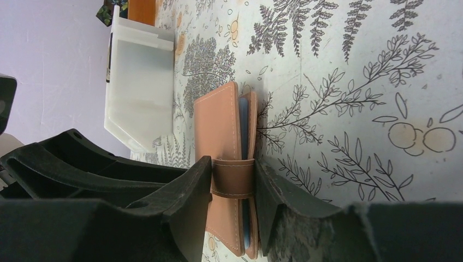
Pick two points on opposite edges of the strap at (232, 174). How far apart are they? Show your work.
True size ≈ 2.2 cm
Opposite edges: (232, 198), (233, 160)
Size in pixels = √((233 - 232)² + (198 - 160)²) = 38 px
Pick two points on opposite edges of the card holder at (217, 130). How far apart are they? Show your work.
True size ≈ 10.5 cm
Opposite edges: (225, 84), (226, 247)
Size in pixels = √((226 - 225)² + (247 - 84)²) = 163 px
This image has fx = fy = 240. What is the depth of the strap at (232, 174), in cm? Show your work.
Distance from the camera = focal length · true size / size in pixels = 240 · 2.2 / 38 = 13.9 cm
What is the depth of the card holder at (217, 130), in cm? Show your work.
Distance from the camera = focal length · true size / size in pixels = 240 · 10.5 / 163 = 15.5 cm
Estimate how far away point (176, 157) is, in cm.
30.1
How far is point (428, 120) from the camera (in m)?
0.077
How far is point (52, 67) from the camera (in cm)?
60.3
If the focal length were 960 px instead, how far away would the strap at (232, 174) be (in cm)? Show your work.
Distance from the camera = focal length · true size / size in pixels = 960 · 2.2 / 38 = 55.6 cm
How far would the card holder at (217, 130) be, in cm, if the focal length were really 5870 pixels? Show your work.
Distance from the camera = focal length · true size / size in pixels = 5870 · 10.5 / 163 = 378.1 cm
